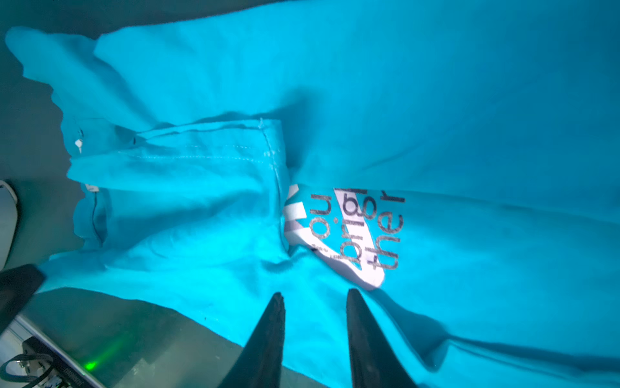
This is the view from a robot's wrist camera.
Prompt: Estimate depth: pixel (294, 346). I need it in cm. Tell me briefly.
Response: The distance from the camera to pixel (294, 346) is 15.9 cm.

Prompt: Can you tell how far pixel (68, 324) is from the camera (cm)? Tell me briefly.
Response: Pixel (68, 324) sits 27.2 cm from the camera.

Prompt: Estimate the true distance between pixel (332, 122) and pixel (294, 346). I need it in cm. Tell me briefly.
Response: The 3D distance between pixel (332, 122) and pixel (294, 346) comes to 15.1 cm.

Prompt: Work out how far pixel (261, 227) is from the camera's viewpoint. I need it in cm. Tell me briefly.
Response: Pixel (261, 227) sits 12.7 cm from the camera.

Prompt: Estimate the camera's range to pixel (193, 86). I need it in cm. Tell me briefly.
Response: Measured from the camera, pixel (193, 86) is 13.4 cm away.

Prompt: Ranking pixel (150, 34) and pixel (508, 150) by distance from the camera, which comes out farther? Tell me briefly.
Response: Depth comparison of pixel (150, 34) and pixel (508, 150): the farther is pixel (150, 34).

